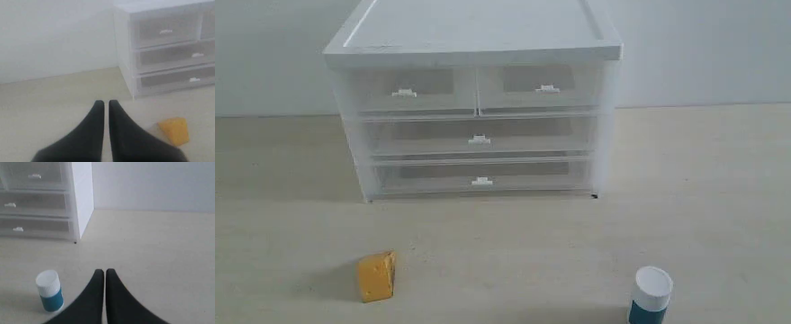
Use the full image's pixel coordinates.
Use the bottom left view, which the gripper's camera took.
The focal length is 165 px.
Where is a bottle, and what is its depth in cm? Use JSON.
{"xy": [50, 291], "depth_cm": 27.3}
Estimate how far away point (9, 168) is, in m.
0.393
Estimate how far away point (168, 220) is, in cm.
59.4
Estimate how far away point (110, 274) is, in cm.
10.5
